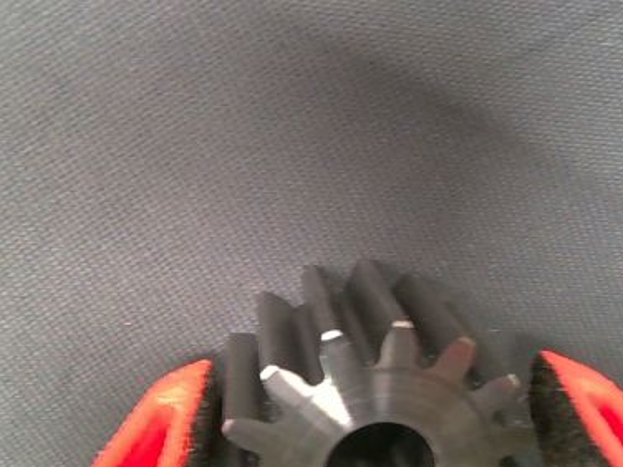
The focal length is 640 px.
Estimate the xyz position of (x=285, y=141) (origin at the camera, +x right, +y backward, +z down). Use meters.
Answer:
(-0.004, -0.093, -0.013)

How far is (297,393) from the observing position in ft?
0.25

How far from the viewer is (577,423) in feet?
0.25

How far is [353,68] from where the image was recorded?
0.301 ft

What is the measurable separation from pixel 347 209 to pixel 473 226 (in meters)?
0.02

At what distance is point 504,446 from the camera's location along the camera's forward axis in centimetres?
8.2

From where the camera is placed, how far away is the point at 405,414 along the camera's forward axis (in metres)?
0.08

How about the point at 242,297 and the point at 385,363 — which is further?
the point at 242,297

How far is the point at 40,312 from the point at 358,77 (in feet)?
0.19

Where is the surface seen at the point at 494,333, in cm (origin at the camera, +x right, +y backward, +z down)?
(3.1, -10.8, 1.7)

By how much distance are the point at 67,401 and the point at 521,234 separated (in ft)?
0.25

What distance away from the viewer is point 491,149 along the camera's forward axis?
0.322 feet

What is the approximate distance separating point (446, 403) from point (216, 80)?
53 mm

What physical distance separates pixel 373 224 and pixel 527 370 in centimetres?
3.9

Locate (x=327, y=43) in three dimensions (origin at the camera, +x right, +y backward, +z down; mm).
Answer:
(2, -90, -27)

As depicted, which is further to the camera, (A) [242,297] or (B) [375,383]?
(A) [242,297]

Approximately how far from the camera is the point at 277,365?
3.03 inches

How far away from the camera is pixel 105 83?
0.288 feet

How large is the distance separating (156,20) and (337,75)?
2.6 centimetres

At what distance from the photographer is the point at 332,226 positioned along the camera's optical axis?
0.10 metres

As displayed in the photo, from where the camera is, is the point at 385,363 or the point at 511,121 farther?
the point at 511,121
